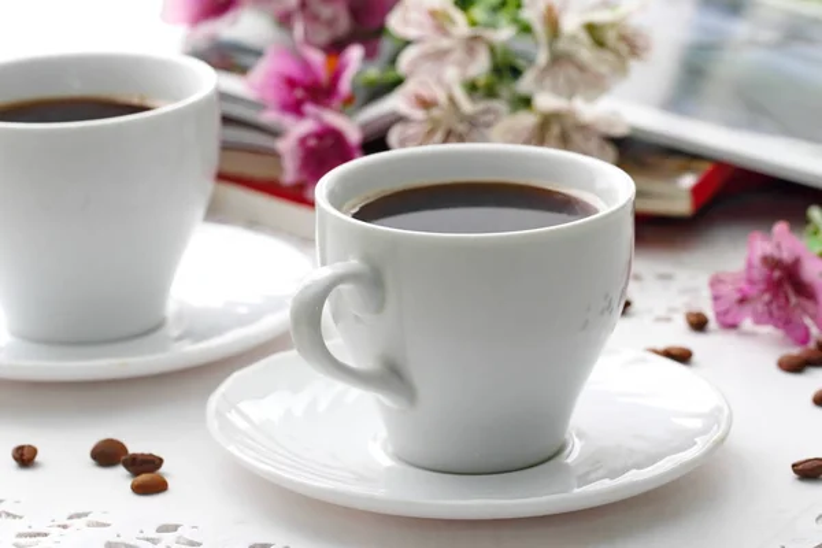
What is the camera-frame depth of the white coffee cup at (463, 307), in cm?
69.9
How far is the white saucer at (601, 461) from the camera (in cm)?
72.5
